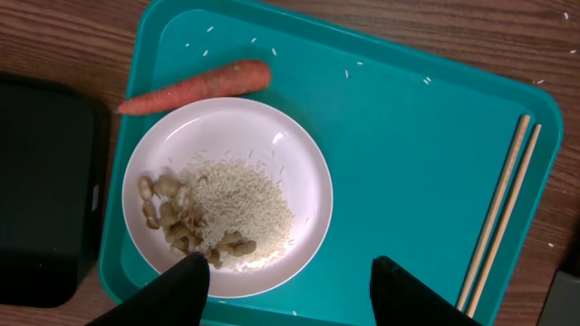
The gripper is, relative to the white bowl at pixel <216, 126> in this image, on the right.
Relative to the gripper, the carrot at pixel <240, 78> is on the left.
